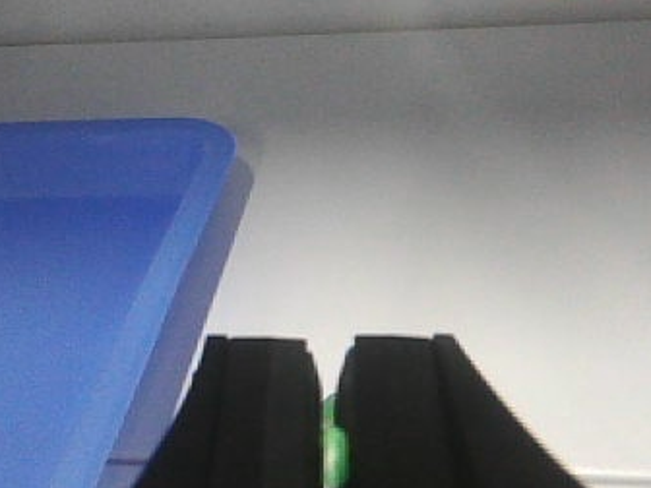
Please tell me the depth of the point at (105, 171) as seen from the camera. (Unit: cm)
Its depth is about 44.7 centimeters.
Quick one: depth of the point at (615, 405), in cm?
Somewhere near 31.7 centimeters.
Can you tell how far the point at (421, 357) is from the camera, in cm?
Looks like 11.4 centimeters.
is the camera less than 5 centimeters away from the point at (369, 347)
Nope
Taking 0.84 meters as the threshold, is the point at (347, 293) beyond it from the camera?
Nope
